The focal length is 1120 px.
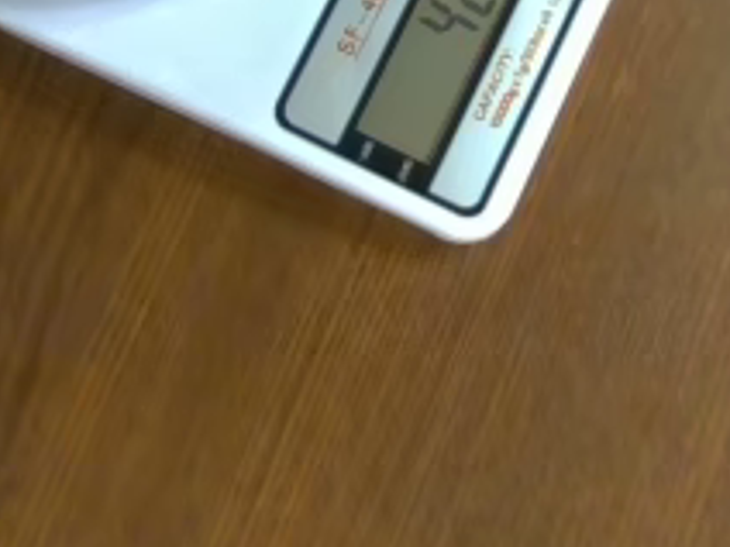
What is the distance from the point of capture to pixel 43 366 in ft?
0.95

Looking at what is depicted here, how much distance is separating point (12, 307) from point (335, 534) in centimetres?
9.9

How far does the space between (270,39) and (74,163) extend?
0.06 metres

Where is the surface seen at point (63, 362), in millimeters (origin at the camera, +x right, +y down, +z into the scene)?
(-75, 22, 289)

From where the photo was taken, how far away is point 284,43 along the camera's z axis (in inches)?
10.62

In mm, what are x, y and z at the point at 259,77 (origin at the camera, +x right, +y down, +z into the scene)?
(-25, -47, 269)

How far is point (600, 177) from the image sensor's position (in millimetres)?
286

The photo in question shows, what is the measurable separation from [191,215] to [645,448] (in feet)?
0.42

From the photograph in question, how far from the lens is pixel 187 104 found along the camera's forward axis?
0.886 ft

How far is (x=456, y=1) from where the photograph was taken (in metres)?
0.27

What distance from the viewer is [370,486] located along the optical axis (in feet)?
0.93

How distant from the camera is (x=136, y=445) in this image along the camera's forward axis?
286 millimetres

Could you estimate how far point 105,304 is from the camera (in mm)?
290

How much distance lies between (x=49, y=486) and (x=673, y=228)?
0.17 m

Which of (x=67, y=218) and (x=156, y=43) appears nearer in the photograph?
(x=156, y=43)

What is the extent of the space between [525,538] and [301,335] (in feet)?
0.25

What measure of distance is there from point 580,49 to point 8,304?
157 mm

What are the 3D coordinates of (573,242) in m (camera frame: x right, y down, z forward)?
(0.054, -0.008, 0.285)

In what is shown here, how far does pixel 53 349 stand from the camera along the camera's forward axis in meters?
0.29
